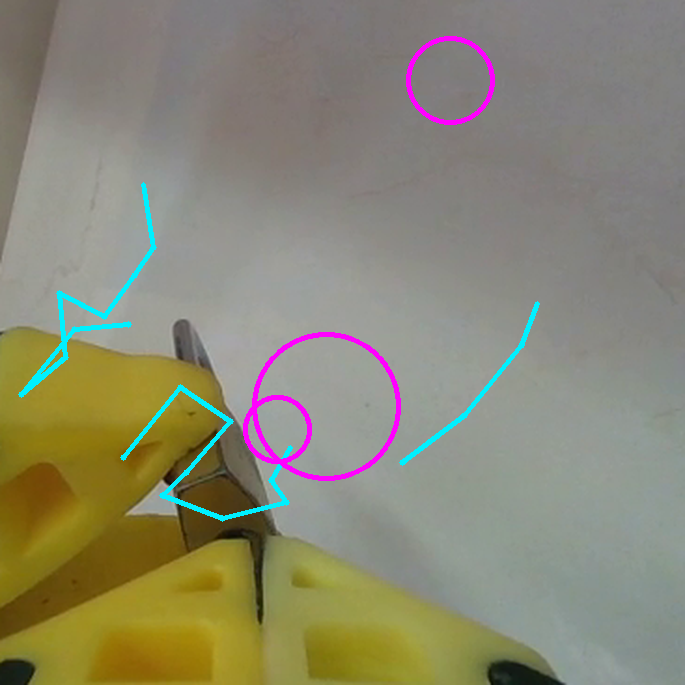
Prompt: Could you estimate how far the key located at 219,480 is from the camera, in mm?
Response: about 103 mm

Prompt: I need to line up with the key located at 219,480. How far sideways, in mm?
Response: left: 6 mm

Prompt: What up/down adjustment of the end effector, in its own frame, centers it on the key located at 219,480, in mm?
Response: up: 6 mm

